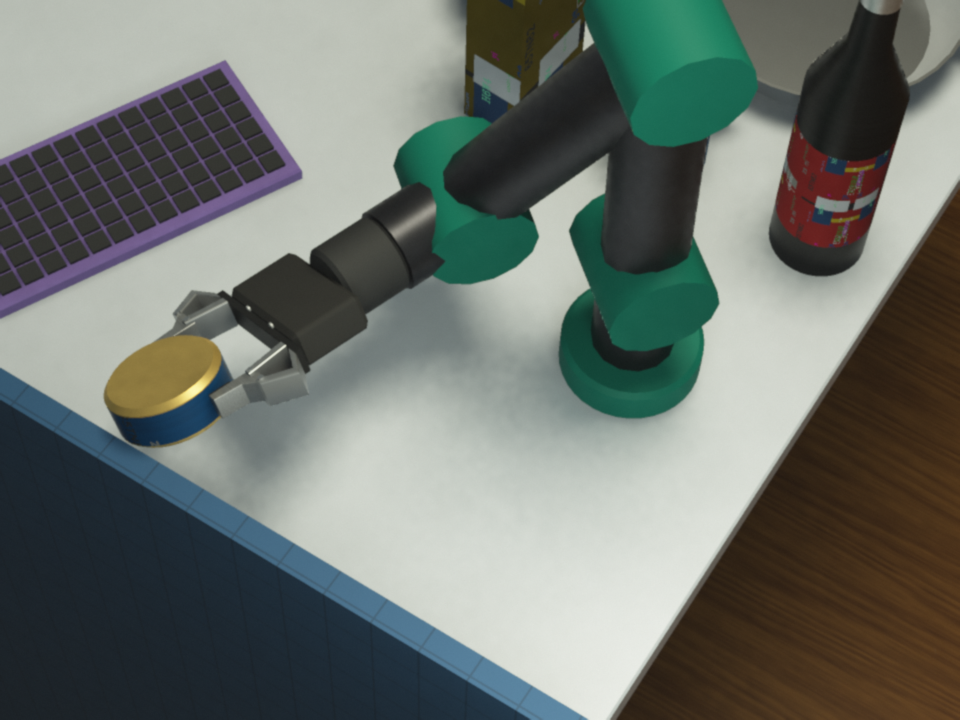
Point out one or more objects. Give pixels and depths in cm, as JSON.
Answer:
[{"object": "keyboard", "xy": [133, 182], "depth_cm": 170.8}]

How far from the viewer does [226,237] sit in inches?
66.94

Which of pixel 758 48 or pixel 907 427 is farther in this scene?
pixel 907 427

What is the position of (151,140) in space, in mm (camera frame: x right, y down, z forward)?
(-261, -175, 1730)

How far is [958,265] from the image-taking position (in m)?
2.764

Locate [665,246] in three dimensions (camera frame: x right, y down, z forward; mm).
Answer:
(125, -77, 1467)

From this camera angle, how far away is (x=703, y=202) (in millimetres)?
1728

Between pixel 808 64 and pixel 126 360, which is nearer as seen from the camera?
pixel 126 360

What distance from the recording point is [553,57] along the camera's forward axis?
1.713 m

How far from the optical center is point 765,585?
2.524m

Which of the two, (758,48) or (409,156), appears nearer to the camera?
(409,156)

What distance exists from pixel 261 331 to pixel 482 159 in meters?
0.192

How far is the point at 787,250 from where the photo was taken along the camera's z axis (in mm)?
1684

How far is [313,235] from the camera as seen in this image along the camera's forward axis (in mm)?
1703

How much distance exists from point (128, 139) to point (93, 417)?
9.67 inches

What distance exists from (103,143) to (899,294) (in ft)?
4.305

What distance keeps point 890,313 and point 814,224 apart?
1.118 meters

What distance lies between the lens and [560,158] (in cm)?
141.7
